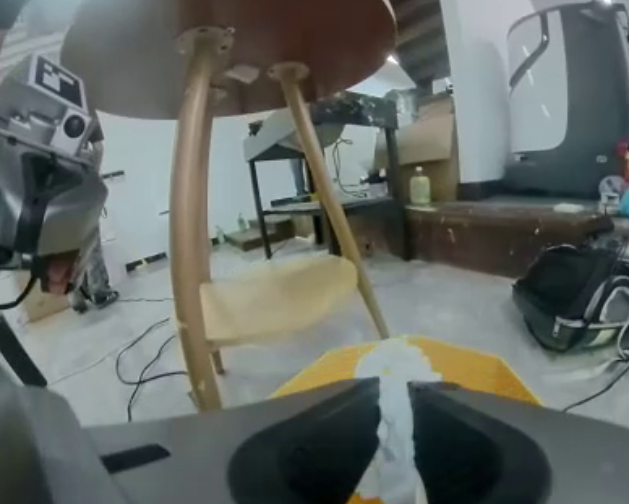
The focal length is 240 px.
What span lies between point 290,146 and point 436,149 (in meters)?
0.749

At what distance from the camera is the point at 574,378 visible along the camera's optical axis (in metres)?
0.286

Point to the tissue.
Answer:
(399, 462)

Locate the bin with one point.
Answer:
[480, 370]

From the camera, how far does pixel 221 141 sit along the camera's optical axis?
3.015 m

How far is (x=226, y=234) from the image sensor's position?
3.168m

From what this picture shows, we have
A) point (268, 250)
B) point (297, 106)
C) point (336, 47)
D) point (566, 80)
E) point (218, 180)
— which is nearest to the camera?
point (336, 47)

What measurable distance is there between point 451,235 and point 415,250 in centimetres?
24.2

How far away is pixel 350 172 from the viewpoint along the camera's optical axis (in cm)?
165.9

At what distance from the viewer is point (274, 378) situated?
0.609m

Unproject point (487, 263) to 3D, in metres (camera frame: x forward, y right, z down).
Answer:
(0.847, 0.695, 0.042)

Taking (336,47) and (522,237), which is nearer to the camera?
(336,47)

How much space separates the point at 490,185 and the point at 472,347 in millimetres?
972

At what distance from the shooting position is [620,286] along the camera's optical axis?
23.9 centimetres

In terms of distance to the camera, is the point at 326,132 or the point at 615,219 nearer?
the point at 615,219

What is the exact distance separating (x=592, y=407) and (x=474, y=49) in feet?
4.991

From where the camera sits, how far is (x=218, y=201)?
310.3 centimetres

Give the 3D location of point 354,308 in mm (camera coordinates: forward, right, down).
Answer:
(863, 135, 202)

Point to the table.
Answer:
(247, 8)

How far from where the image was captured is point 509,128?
114.7 centimetres
